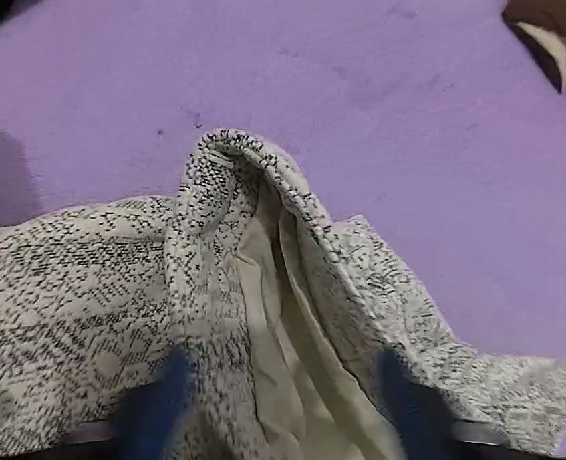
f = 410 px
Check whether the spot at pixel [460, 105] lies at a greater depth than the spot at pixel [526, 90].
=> no
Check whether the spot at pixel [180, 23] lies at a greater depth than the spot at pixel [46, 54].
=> yes
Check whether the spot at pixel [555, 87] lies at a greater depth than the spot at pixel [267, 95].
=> yes
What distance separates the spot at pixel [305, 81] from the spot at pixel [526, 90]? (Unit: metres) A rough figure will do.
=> 0.32 m
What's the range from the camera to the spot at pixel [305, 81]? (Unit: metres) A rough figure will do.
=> 0.31 m
